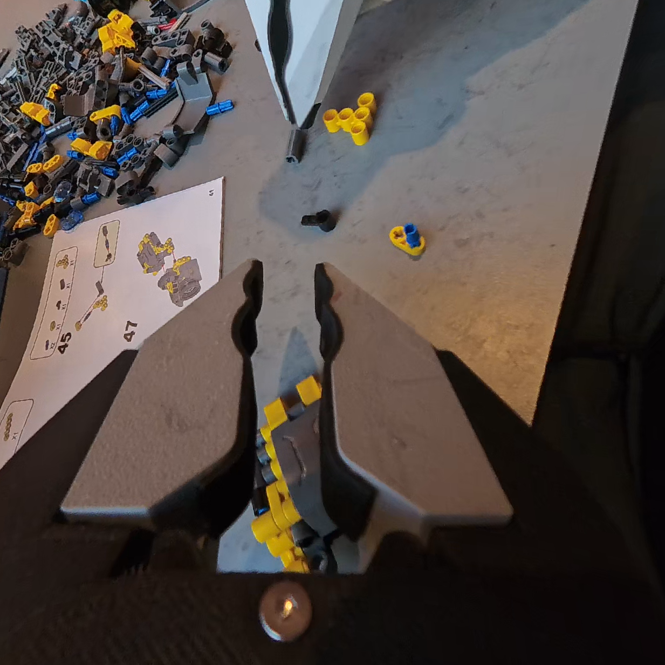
Could you estimate how much farther pixel (604, 262) is from the camera than pixel (608, 43)? 0.061m
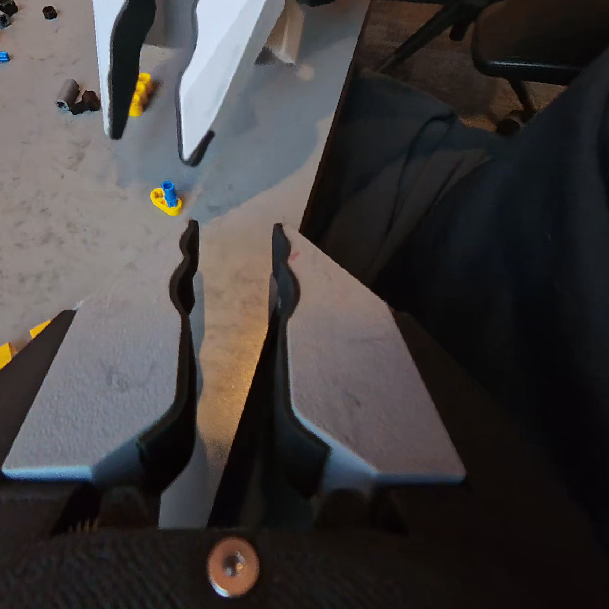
Could you estimate how much farther pixel (82, 174) is from the camera than pixel (570, 593)? 0.119m
